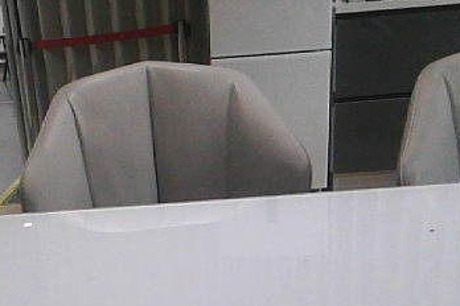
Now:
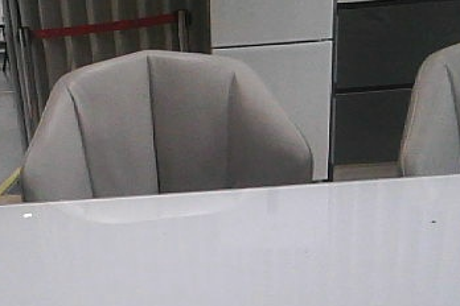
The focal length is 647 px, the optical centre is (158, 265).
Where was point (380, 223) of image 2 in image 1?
[379, 232]
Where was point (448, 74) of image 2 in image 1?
[446, 84]
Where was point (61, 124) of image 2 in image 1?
[61, 135]
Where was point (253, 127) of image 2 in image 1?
[252, 136]
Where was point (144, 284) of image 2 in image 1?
[144, 293]
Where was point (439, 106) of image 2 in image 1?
[437, 115]
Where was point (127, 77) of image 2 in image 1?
[127, 87]
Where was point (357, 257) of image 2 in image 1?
[356, 266]
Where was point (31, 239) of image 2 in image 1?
[31, 248]
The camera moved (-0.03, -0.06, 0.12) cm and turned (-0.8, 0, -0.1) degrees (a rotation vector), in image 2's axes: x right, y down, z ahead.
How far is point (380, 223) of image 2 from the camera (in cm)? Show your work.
Match in image 1: (379, 232)
Lens distortion: small
With the camera's turn undone = (379, 232) rotated by (0.8, 0, 0.1) degrees = (379, 223)
Shift in x = 379 - 380 = -1 px, too small to triangulate
Depth ~ 72.8 cm
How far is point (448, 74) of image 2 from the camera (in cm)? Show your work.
Match in image 1: (446, 84)
Lens distortion: small
With the camera's turn undone = (446, 84) rotated by (0.8, 0, 0.1) degrees = (447, 75)
Shift in x = 447 - 448 = -1 px, too small to triangulate
Depth ~ 102.3 cm
